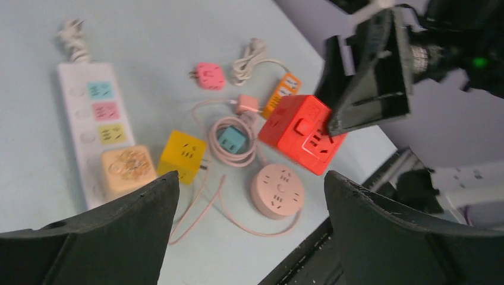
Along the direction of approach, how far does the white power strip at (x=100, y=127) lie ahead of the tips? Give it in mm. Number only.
184
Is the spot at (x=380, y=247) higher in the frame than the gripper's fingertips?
no
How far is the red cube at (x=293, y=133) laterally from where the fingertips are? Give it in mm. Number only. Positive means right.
38
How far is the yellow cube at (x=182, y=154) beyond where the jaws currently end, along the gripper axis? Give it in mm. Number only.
157
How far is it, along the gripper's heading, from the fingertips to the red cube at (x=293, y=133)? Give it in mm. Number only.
75
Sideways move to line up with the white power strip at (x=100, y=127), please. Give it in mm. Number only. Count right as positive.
-229
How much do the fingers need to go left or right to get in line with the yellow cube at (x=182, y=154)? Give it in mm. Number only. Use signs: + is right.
-106
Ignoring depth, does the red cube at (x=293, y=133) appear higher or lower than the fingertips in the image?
higher
